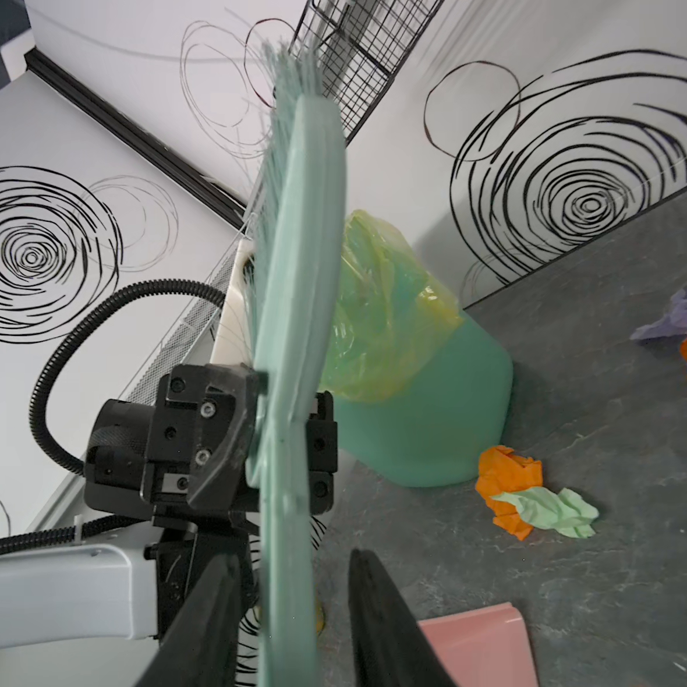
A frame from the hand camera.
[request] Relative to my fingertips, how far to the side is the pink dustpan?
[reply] 15.5 cm right
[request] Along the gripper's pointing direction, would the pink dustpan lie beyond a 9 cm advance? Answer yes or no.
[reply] yes
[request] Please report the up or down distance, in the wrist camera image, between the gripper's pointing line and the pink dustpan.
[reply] 25.2 cm down
